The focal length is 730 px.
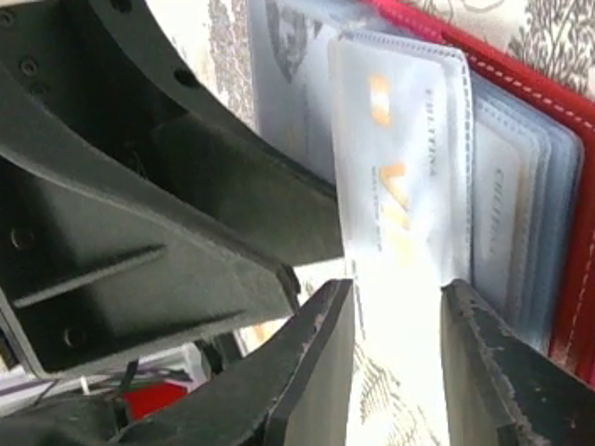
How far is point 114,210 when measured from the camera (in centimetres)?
18.7

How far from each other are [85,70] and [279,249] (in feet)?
0.259

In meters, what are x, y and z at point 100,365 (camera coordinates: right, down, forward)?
(-0.050, 0.037, 0.200)

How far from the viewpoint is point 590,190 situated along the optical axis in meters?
0.114

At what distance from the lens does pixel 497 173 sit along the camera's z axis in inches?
5.10

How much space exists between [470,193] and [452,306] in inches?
1.06

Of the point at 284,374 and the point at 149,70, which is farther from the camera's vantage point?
the point at 149,70

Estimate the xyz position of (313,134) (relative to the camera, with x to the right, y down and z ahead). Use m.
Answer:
(0.005, -0.025, 0.204)

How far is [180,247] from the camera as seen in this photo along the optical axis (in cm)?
18.1

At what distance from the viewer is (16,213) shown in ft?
0.667

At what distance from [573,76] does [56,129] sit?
12.7 cm

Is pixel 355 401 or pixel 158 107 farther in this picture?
pixel 355 401

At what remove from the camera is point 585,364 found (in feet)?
0.417

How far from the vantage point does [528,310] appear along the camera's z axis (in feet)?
0.437

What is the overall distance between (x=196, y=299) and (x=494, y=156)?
87mm

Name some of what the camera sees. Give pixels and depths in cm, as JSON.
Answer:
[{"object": "pale blue-white credit card", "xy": [404, 168], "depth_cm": 15.9}]

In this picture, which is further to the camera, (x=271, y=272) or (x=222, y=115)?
(x=222, y=115)

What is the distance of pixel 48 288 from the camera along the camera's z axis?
0.653 ft
